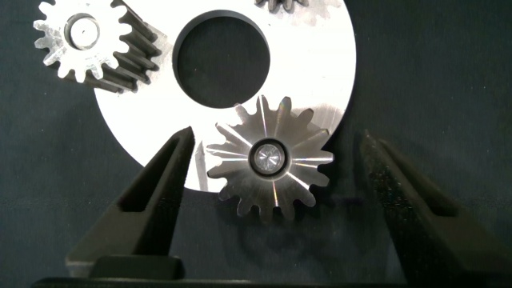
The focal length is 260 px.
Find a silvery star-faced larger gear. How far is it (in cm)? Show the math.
Location: (270, 153)
Endpoints: (222, 161), (332, 154)
Size in the image = sqrt((332 - 222)^2 + (161 - 154)^2) = 110 px
Real size ≈ 4.4 cm
Distance = focal length * real size / size in the image = 260 * 4.4 / 110 = 10.4 cm
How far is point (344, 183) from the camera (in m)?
0.141
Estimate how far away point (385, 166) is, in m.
0.100
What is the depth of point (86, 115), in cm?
14.3
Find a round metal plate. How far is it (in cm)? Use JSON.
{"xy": [308, 35], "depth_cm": 13.2}
